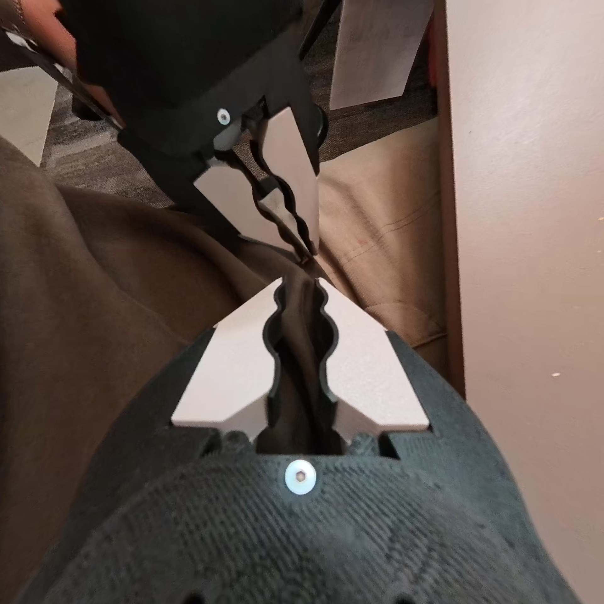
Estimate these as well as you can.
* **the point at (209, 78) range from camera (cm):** 5.4
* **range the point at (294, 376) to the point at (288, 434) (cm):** 2.8
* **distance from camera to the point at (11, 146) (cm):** 13.7
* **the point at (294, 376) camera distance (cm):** 13.2
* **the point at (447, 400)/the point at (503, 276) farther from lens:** point at (503, 276)
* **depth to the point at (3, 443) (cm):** 9.2
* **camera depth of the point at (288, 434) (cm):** 12.4
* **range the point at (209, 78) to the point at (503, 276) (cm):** 12.3
